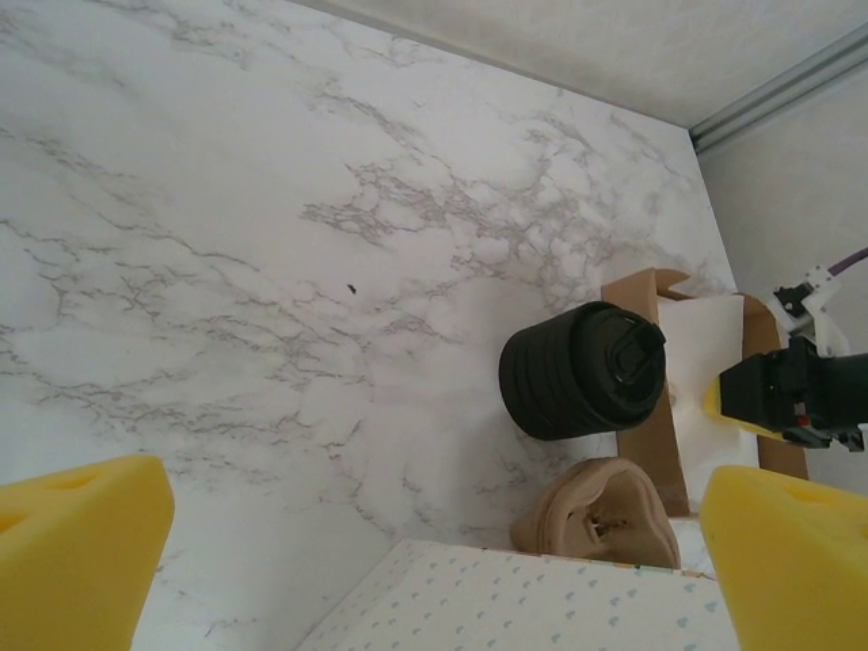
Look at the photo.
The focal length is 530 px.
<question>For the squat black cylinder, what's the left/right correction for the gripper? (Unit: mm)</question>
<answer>91 millimetres to the right</answer>
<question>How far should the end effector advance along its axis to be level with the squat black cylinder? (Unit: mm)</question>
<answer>211 millimetres</answer>
